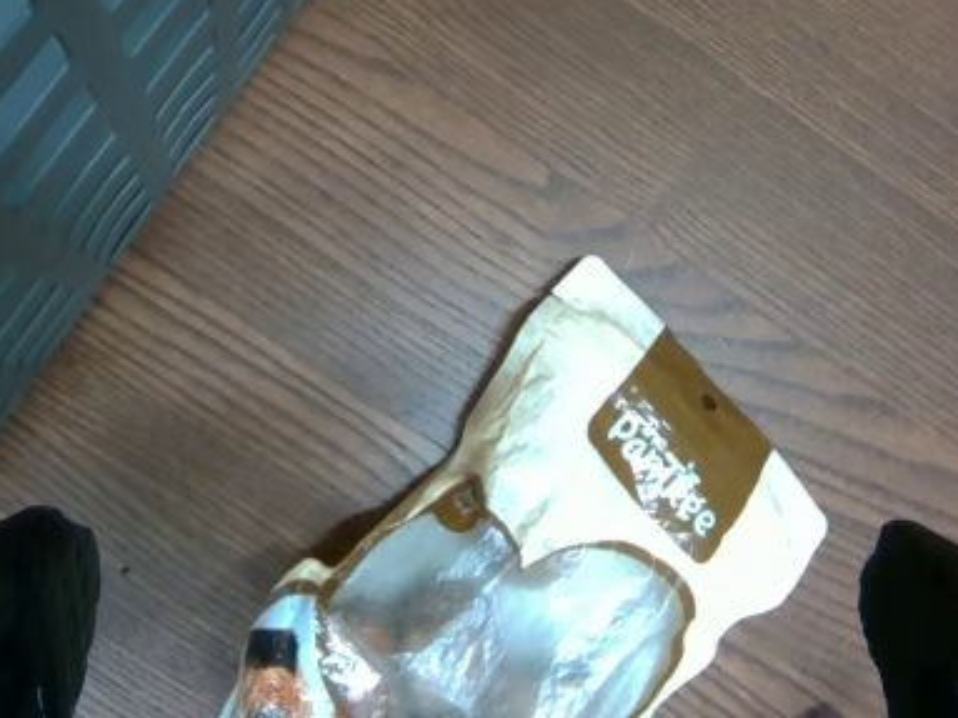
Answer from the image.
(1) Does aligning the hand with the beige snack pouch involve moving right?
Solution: yes
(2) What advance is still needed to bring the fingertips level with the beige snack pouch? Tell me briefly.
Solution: The axial distance from the jaws to the beige snack pouch is 152 mm.
